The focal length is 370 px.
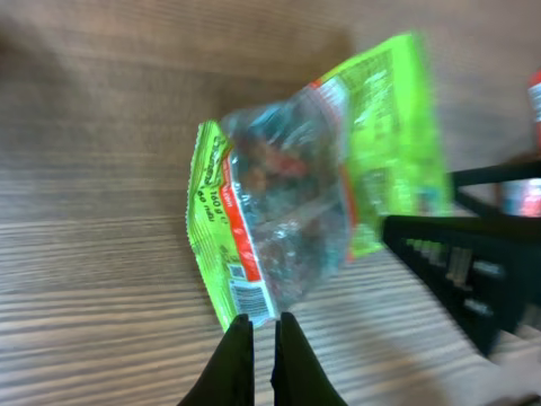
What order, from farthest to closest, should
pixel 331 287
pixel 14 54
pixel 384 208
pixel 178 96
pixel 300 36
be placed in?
pixel 331 287 → pixel 384 208 → pixel 300 36 → pixel 178 96 → pixel 14 54

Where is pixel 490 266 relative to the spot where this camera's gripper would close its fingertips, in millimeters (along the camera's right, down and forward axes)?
(94, -8, 57)

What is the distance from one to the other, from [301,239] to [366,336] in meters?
0.148

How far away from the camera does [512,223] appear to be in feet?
0.486

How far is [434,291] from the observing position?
18.2 cm

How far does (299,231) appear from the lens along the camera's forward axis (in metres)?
0.204

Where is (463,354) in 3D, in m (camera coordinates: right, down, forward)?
(0.200, 0.157, 0.378)

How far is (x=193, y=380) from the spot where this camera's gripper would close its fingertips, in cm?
17.6

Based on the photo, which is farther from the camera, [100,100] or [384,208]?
[384,208]

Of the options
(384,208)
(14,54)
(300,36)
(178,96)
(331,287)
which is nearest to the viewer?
(14,54)

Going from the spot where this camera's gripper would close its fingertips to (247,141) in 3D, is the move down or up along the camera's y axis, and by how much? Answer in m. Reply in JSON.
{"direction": "up", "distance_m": 0.065}

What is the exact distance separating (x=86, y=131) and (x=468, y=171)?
229mm

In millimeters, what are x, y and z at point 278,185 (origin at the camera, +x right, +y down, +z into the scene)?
(4, -9, 190)

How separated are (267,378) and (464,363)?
0.787 ft

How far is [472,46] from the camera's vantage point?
0.271m

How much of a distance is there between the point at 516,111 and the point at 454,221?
208 mm

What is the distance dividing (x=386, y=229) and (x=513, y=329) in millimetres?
74

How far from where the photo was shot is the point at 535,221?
145 mm

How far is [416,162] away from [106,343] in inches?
8.49

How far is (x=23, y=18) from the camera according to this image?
0.155 metres

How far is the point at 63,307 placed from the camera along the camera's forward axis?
0.193 metres

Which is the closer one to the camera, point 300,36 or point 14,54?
point 14,54

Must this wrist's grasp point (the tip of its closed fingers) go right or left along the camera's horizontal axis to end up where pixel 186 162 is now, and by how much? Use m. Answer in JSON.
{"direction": "left", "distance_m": 0.044}

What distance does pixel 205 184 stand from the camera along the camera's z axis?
0.601 ft

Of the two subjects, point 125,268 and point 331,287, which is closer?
point 125,268

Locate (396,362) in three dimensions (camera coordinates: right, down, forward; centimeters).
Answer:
(11.5, 14.6, 33.3)

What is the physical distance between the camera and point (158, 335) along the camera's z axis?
22.2cm
